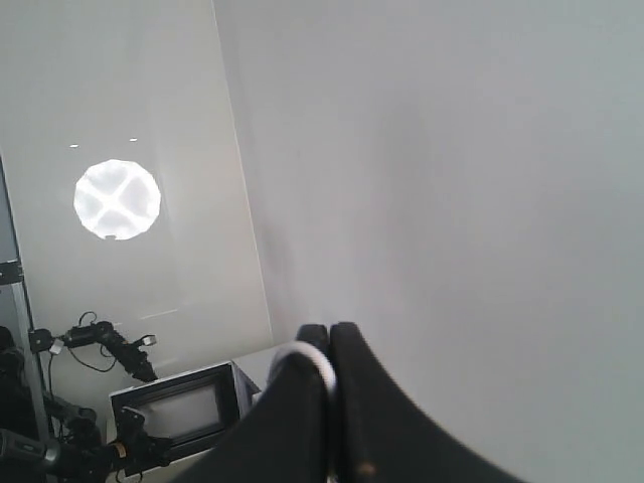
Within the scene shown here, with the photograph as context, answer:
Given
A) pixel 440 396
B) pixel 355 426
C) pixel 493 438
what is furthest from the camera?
pixel 440 396

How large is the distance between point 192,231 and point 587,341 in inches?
65.61

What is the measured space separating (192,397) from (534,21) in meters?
1.384

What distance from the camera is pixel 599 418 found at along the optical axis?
0.667m

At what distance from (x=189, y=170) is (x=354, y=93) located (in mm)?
1126

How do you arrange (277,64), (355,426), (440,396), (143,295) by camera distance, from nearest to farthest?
(355,426), (440,396), (277,64), (143,295)

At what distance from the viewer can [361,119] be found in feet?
3.576

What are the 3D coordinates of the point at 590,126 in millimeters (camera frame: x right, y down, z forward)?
(318, -113, 590)

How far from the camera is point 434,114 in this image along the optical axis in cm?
85.5

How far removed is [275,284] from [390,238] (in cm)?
98.2

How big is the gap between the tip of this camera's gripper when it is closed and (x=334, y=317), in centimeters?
137.5

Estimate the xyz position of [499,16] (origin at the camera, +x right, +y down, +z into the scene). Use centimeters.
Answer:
(24.5, -28.0, 68.4)

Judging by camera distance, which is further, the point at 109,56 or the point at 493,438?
the point at 109,56

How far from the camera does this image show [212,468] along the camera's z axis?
6.5cm

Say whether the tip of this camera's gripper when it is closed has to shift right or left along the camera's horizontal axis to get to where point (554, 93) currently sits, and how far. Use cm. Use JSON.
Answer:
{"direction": "right", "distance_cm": 29.2}

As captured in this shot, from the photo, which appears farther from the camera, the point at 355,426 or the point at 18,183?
the point at 18,183

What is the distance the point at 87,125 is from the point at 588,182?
5.830 feet

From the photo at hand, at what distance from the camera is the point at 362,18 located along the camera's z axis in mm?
1007

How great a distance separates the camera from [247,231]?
84.14 inches

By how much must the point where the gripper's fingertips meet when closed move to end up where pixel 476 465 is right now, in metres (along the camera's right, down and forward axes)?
(0.018, -0.003, -0.057)

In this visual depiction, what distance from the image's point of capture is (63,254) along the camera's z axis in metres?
1.892

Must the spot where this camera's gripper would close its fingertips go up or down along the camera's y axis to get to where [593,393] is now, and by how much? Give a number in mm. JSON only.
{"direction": "down", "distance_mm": 196}

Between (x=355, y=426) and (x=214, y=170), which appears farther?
(x=214, y=170)

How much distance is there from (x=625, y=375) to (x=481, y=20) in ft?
1.672

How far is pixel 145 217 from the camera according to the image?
2001 millimetres

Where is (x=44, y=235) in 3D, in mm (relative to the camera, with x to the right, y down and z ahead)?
(-1024, 52, 1861)

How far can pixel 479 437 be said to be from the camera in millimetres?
929
